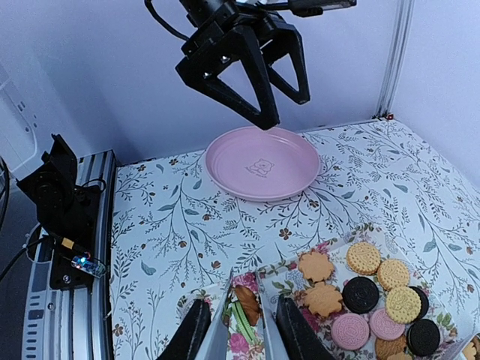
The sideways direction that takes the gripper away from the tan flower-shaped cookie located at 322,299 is left.
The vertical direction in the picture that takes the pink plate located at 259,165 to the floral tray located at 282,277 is down.
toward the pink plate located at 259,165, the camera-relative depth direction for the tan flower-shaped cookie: farther
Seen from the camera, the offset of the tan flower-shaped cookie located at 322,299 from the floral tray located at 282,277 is 4.1 centimeters to the right, 1.4 centimeters down and 3.9 centimeters back.
